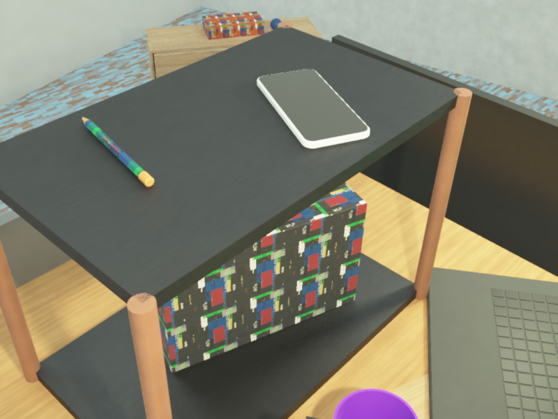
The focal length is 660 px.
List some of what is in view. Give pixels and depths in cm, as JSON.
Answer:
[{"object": "box", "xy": [270, 283], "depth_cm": 81.7}, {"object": "pencil", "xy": [119, 153], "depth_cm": 62.8}, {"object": "phone", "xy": [312, 108], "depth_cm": 70.5}]

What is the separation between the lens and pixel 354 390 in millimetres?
827

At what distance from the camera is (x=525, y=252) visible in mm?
1160

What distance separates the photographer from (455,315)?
915 mm

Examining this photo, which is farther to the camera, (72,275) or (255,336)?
(72,275)

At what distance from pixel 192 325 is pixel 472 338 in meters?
0.378

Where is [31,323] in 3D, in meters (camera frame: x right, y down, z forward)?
(-0.341, 0.157, 0.904)

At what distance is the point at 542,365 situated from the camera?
84.8cm

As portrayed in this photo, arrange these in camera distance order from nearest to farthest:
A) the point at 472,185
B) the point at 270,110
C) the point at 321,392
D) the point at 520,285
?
the point at 270,110 < the point at 321,392 < the point at 520,285 < the point at 472,185

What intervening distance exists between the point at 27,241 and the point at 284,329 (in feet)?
1.267

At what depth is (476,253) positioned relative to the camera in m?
1.037

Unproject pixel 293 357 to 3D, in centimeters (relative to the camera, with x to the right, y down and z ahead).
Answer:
(1.9, 19.1, 84.7)

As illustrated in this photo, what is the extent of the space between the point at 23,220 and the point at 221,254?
1.597 feet

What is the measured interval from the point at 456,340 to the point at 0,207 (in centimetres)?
209.6

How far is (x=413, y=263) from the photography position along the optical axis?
1016 mm

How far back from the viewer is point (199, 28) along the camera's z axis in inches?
80.75

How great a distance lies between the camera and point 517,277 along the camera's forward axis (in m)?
0.978

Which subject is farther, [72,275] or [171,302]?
[72,275]
